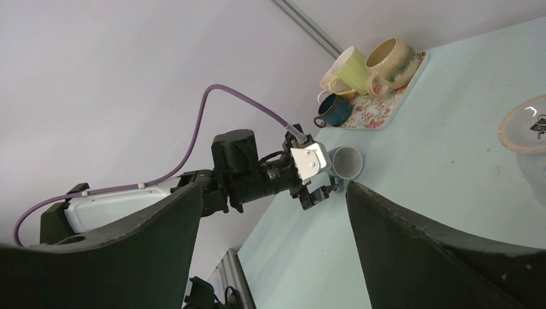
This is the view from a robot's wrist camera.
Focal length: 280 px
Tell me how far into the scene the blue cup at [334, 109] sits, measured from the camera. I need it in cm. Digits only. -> 73.2
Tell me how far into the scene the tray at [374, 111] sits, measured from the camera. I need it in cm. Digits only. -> 66.5
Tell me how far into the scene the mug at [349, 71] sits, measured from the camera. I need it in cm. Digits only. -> 69.0
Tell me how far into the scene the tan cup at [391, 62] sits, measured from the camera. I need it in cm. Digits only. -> 57.3
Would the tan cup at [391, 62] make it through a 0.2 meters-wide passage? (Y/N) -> Y
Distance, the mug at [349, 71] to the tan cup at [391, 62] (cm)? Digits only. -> 13.1
